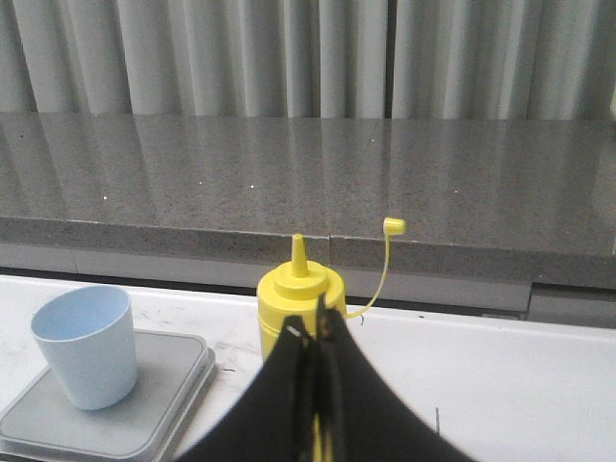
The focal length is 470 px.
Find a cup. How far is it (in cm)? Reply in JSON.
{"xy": [97, 351], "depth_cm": 36.5}
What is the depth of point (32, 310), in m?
0.609
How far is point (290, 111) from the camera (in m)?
1.128
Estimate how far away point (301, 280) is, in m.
0.323
